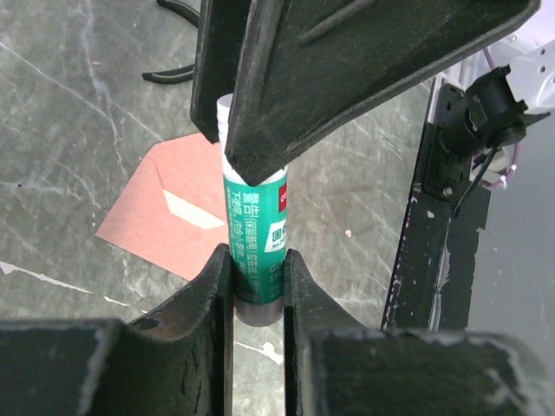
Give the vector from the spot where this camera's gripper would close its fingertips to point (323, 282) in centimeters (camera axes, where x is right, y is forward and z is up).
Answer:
(6.2, 31.5, -7.4)

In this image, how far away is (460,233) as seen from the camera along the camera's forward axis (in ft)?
1.739

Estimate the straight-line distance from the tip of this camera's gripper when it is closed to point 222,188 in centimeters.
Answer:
32.4

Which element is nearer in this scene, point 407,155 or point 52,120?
point 52,120

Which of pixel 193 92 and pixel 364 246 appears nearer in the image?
pixel 193 92

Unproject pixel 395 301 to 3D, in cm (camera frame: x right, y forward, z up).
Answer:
(15.3, 48.0, -12.0)

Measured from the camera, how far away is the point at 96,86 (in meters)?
0.462

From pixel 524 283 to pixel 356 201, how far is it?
279 millimetres

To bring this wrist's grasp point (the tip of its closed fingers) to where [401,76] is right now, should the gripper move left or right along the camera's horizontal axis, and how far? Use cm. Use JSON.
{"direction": "right", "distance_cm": 3.5}

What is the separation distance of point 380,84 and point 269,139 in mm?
30

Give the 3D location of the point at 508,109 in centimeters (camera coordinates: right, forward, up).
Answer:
(27.0, 43.2, 11.5)

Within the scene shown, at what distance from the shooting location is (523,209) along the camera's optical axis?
0.574 metres

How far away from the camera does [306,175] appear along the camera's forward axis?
49.9 centimetres

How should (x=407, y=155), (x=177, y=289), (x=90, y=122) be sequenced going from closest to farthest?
(x=177, y=289) < (x=90, y=122) < (x=407, y=155)

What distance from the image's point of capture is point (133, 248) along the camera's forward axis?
16.47 inches

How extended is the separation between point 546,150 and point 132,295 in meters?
0.678

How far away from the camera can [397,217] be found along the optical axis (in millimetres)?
516

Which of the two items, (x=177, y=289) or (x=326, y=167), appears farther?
(x=326, y=167)

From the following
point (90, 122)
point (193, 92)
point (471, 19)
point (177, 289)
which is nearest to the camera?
point (471, 19)

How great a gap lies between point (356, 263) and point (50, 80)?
1.441 feet

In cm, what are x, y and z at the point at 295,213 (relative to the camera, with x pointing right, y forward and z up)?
(2.3, 48.0, -0.7)

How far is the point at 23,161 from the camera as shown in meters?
0.417

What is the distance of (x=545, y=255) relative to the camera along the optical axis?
560 millimetres

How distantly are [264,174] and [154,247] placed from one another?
0.359 m

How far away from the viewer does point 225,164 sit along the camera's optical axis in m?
0.100

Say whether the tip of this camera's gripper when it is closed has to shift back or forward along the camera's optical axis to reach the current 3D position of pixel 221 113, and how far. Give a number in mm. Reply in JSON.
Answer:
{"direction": "back", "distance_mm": 50}

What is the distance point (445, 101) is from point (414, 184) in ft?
0.522
